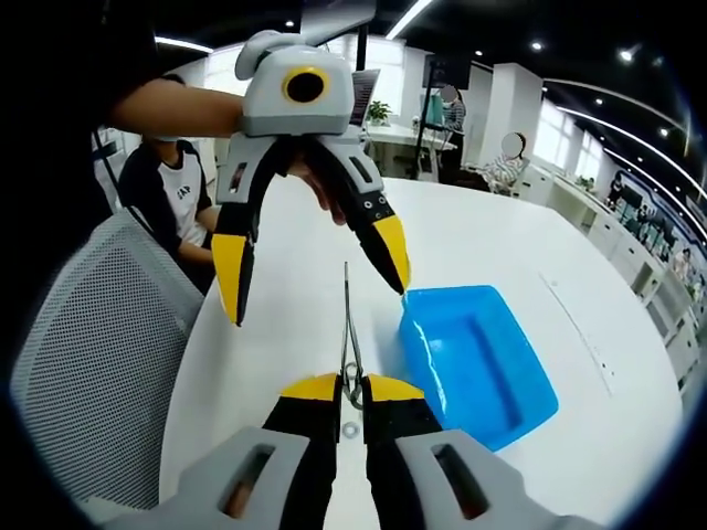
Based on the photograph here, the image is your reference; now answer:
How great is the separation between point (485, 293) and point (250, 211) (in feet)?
0.83

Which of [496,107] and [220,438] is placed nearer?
[220,438]

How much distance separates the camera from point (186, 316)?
0.24m

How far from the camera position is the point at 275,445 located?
0.05m

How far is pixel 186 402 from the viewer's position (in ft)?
0.50

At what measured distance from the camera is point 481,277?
34.1 cm

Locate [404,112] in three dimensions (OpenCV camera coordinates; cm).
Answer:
(87.2, -279.9, 339.6)

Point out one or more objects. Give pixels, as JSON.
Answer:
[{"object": "grey mesh chair", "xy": [101, 354]}, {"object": "tweezers", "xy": [347, 320]}]

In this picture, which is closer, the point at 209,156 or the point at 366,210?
the point at 366,210

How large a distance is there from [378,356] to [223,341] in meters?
0.17

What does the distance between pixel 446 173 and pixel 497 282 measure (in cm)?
211.4

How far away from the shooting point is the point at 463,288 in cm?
23.8

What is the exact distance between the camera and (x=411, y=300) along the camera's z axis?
0.744ft

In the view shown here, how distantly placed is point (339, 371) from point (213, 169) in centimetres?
362.5

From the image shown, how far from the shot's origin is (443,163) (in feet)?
7.04

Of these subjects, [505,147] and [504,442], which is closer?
[504,442]

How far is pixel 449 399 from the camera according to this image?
7.37 inches

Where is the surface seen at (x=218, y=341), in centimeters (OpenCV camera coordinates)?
(-15.0, 7.9, 21.5)
